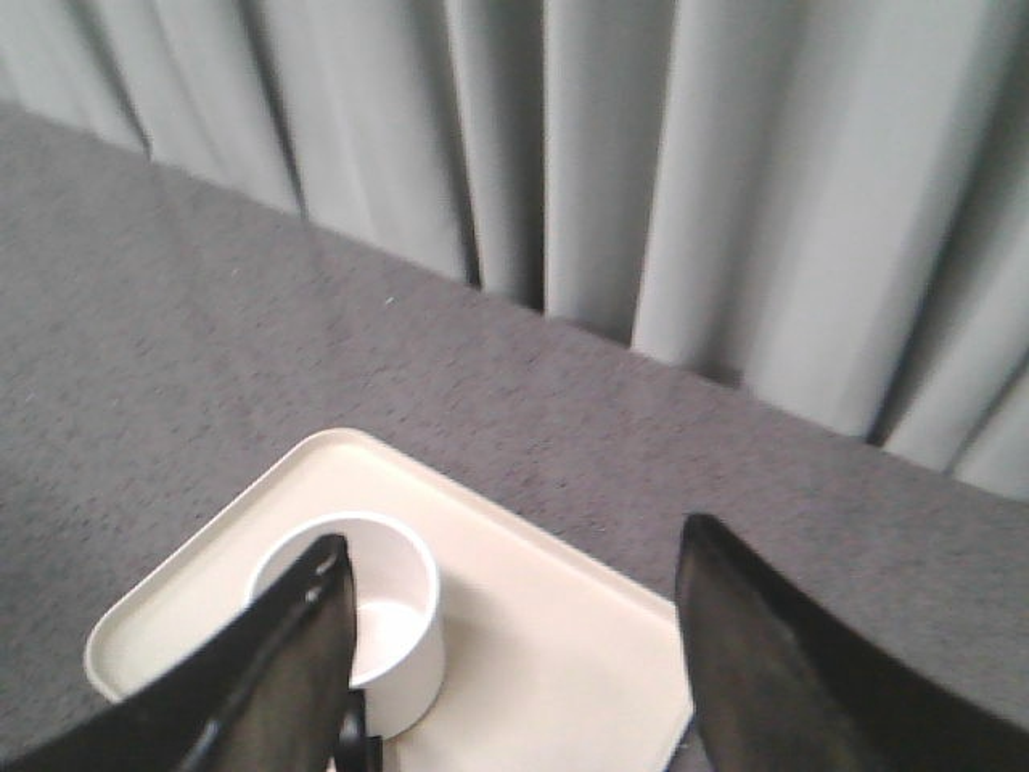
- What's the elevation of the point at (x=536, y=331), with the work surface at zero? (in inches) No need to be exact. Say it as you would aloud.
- Zero inches
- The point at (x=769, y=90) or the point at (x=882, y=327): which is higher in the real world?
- The point at (x=769, y=90)
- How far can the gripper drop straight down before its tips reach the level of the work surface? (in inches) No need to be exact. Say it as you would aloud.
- Thirteen inches
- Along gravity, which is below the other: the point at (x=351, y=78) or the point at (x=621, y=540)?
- The point at (x=621, y=540)
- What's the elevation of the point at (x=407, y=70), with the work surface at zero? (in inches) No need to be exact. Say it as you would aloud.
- Seven inches
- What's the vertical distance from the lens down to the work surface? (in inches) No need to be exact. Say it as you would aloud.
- Seventeen inches
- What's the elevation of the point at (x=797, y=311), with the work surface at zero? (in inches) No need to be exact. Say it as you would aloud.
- Three inches
